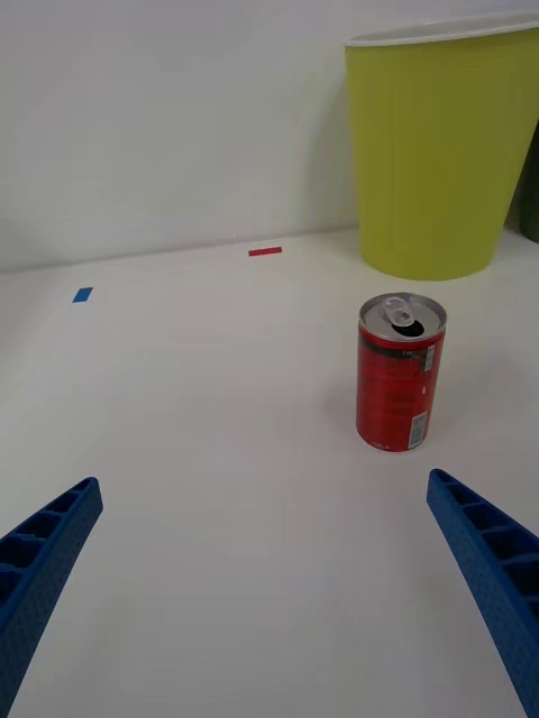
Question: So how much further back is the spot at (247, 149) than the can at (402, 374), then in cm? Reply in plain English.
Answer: In this image, the spot at (247, 149) is behind the can at (402, 374) by roughly 29.1 cm.

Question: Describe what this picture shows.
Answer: Two blue gripper fingers reach over a white surface where an opened red drink can stands in front of a large yellow-green container, with small blue and red marks farther back.

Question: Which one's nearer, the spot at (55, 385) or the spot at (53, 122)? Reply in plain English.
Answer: Of the spot at (53, 122) and the spot at (55, 385), the one nearer the lens is the spot at (55, 385).

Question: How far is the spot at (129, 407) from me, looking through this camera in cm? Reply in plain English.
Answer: The spot at (129, 407) has a depth from the camera of 37.8 cm.

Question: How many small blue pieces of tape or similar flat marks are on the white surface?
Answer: There is one small blue mark.

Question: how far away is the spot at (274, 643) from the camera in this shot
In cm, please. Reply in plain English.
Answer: The z-distance from the camera to the spot at (274, 643) is 21.7 cm.

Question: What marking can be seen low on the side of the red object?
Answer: There is a pale rectangular label that looks like a barcode.

